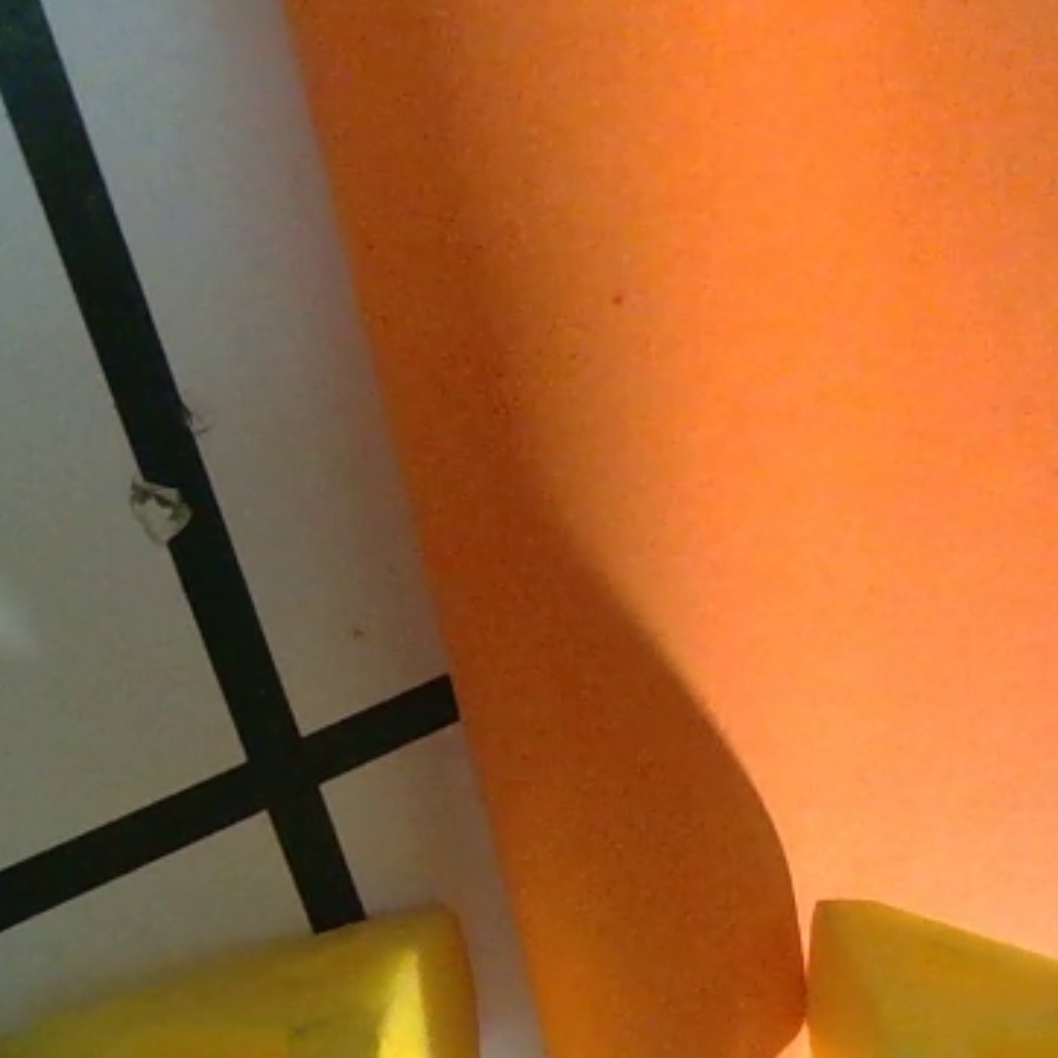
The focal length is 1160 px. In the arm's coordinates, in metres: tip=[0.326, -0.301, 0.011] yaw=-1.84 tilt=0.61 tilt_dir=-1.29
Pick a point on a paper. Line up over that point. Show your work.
Paper: pixel (787, 410)
Spot straight below the gripper: (622, 953)
Offset right in the picture ≈ 0.012 m
Offset up in the picture ≈ 0.044 m
Picture right, in the arm's axes = (cos(yaw), sin(yaw)) = (cos(-1.84), sin(-1.84)) = (-0.266, -0.964)
Picture up, in the arm's axes = (-sin(yaw), cos(yaw)) = (0.964, -0.266)
Move = offset right * picture right + offset up * picture up = 0.012 * (-0.266, -0.964) + 0.044 * (0.964, -0.266) = (0.039, -0.023) m
Target = tip + move = (0.326, -0.301) + (0.039, -0.023) = (0.365, -0.324) m
Length of the move = sqrt(0.039^2 + (-0.023)^2) = 0.045 m
Lined up before the move (within 0.02 m)? 0.045 >= 0.02, so no
